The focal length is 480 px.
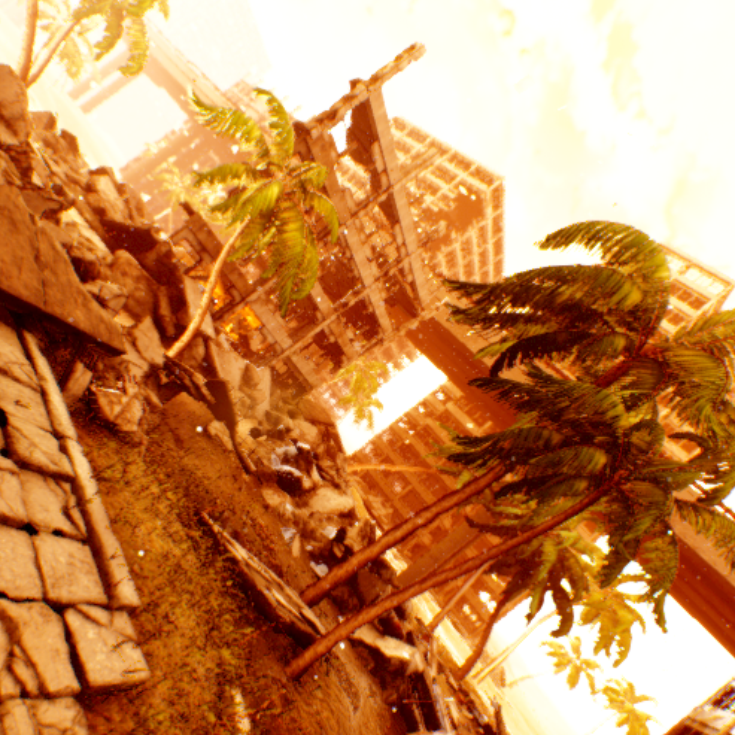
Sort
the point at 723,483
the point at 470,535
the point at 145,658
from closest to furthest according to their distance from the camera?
the point at 145,658 < the point at 723,483 < the point at 470,535

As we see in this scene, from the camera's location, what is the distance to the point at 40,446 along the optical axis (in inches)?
217

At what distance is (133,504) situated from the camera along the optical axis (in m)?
6.96

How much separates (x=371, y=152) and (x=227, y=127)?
9702 millimetres

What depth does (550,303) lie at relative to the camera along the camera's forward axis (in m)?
11.1

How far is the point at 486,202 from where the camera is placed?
70428 millimetres

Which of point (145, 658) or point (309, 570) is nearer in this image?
point (145, 658)

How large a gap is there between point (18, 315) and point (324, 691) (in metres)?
9.24

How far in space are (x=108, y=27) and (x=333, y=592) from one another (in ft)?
101

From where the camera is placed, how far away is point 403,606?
57.1 feet

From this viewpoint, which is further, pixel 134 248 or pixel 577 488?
pixel 134 248

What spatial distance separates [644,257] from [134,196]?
106 ft

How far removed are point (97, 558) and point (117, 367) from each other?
6746mm

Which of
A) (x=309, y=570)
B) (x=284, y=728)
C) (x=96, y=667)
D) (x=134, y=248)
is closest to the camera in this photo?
(x=96, y=667)

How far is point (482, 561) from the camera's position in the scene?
9.13 m

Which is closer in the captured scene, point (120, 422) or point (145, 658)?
point (145, 658)

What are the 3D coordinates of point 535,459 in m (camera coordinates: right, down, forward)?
(2.51, 1.41, 7.24)

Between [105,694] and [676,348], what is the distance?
1042cm

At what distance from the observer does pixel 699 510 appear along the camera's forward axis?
857 cm

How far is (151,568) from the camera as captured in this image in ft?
20.1

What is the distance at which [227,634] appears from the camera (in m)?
5.95

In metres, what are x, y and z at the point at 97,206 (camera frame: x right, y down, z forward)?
(-12.10, -7.13, 21.20)

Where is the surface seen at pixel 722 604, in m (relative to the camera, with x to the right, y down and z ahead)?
(23.15, 15.63, 31.56)
